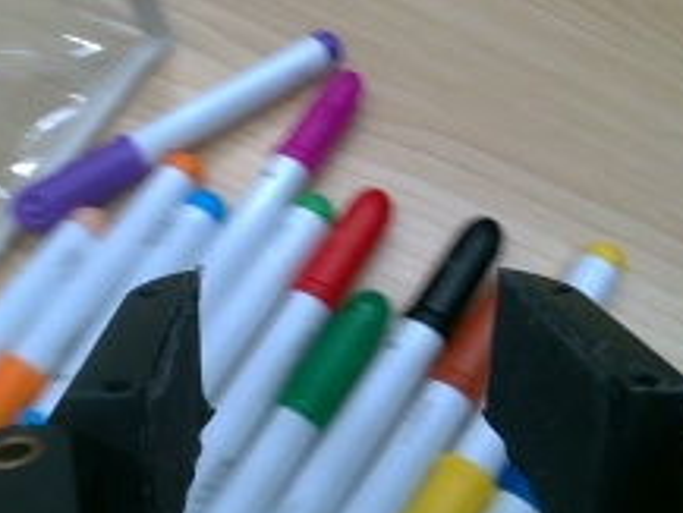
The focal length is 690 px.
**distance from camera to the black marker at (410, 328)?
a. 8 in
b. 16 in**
a

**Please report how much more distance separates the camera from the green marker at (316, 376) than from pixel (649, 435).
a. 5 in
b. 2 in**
a

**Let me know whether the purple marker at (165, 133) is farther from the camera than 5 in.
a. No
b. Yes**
b

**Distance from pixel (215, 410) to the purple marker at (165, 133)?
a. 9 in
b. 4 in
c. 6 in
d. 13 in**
b

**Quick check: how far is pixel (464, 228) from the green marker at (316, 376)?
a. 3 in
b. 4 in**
a

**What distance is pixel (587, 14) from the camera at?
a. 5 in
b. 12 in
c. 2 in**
b

